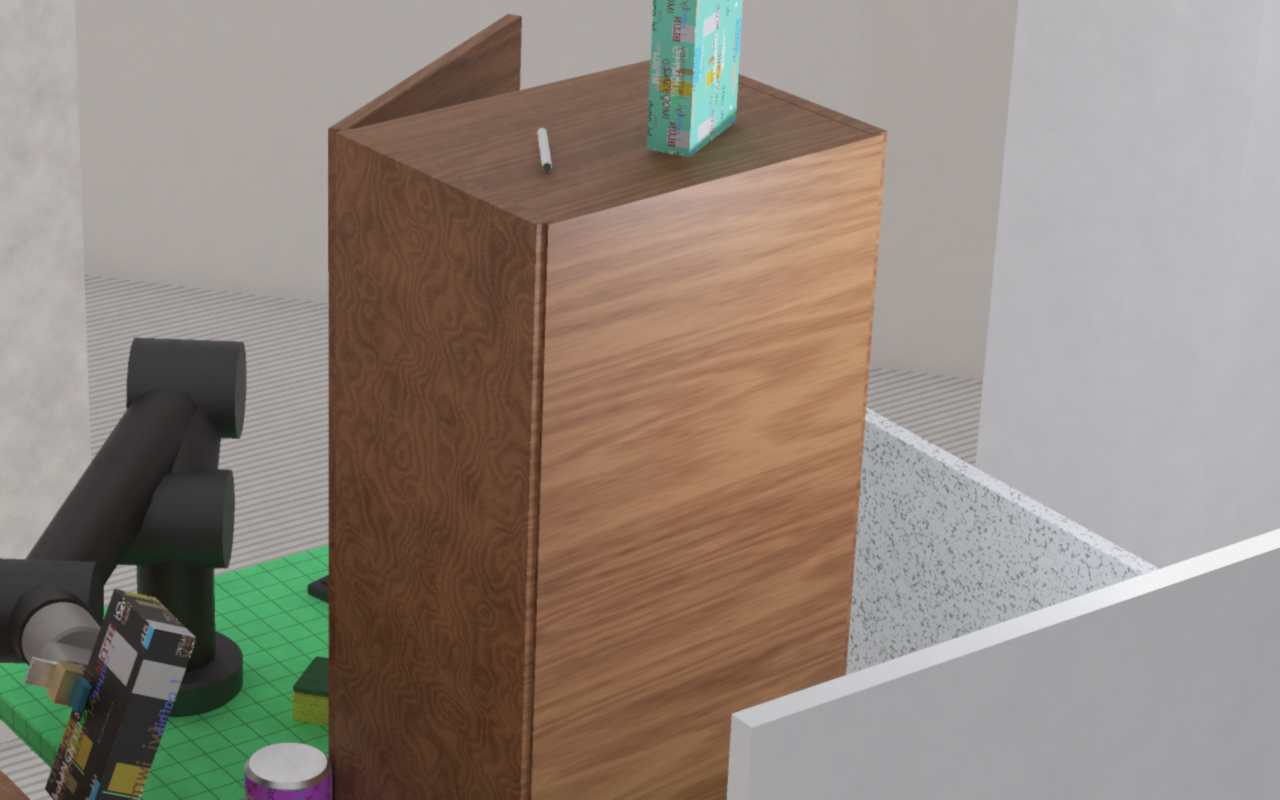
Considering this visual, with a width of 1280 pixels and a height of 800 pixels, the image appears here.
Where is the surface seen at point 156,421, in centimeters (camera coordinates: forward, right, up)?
(289.7, -44.9, -2.0)

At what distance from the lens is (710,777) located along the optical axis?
260.6 cm

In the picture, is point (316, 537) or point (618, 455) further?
point (316, 537)

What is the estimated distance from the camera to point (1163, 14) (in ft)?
10.895

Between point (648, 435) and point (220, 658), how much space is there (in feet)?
2.368

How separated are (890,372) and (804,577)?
11.138 ft

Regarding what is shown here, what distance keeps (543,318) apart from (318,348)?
3709mm

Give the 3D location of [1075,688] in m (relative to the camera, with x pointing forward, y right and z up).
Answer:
(2.099, 0.293, -0.194)

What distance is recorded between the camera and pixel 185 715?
2.933 meters

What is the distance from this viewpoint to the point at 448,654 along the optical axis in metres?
2.490

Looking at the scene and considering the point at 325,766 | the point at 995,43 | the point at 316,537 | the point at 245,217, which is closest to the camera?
the point at 325,766

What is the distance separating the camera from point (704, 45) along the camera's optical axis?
2.392m

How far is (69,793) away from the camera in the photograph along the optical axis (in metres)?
2.553

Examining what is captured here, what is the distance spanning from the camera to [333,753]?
267.1 centimetres

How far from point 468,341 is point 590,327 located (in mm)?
99

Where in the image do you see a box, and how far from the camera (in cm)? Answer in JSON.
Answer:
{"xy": [123, 702], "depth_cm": 250.8}

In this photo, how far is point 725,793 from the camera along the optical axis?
8.617ft

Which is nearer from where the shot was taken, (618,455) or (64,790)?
(618,455)
